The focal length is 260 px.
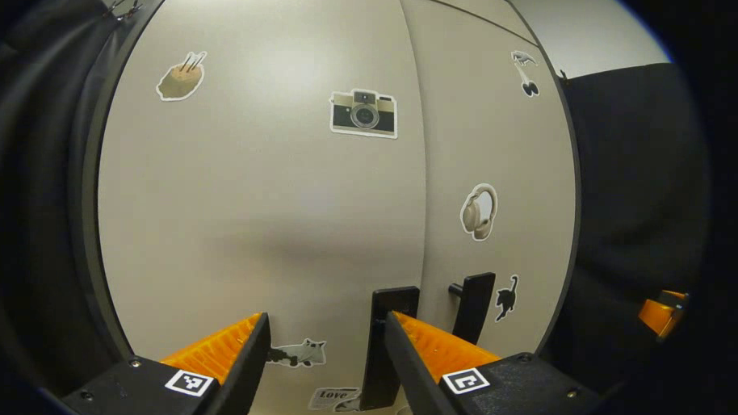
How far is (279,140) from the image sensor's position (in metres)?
0.152

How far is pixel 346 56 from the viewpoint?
16.4cm

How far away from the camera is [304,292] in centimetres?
15.9

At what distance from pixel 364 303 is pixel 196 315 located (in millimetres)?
122

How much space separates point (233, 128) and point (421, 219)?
148 millimetres

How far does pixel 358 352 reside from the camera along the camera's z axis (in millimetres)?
173

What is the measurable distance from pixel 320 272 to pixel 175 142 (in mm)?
140

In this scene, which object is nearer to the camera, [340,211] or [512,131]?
[340,211]

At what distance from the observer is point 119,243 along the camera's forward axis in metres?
0.116

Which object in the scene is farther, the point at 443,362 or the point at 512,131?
the point at 512,131

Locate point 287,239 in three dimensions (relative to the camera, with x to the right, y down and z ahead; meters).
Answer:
(-0.051, 0.023, 0.155)

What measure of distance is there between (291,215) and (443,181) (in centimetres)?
11.6

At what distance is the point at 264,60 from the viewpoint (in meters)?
0.146

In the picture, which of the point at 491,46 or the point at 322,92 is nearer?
the point at 322,92

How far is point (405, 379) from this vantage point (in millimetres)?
98

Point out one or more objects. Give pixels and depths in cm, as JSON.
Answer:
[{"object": "cat sticker", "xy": [507, 296], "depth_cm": 22.7}]

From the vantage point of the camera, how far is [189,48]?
0.125m

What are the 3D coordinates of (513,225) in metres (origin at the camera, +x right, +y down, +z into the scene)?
(0.140, 0.020, 0.220)
